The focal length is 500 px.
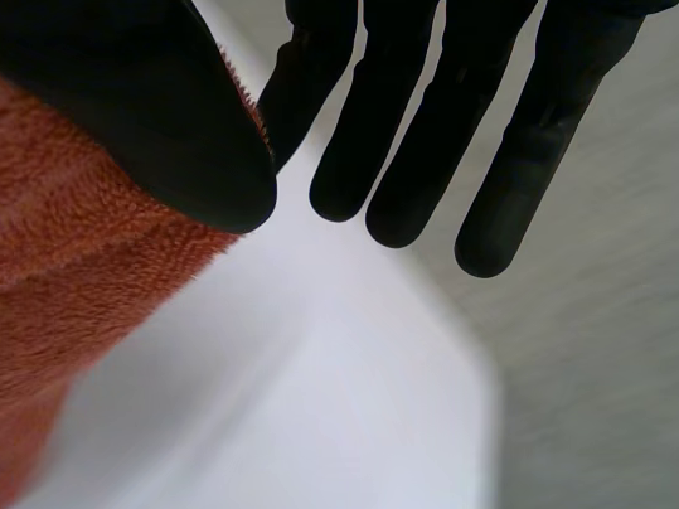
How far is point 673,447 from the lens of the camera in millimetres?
621

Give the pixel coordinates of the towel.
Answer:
(22,252)

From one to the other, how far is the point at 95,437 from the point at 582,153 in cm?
53.1

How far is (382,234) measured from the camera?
138 millimetres

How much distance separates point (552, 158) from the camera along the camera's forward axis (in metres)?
0.121

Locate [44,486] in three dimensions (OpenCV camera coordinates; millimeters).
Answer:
(-128, 101, 210)

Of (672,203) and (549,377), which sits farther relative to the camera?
(549,377)

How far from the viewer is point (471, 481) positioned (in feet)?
1.598

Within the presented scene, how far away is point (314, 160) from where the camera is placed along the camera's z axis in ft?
2.092

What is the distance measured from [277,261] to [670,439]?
1.797 ft

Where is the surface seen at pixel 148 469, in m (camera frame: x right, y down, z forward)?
(-0.097, 0.109, 0.248)

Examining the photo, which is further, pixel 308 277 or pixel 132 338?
pixel 308 277

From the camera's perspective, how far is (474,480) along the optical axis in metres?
0.493

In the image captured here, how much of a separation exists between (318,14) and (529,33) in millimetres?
475

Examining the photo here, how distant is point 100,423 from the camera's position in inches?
9.58

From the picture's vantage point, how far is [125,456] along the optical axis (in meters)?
0.244

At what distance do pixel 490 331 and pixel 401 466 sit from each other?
287 mm

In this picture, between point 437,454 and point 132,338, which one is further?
point 437,454
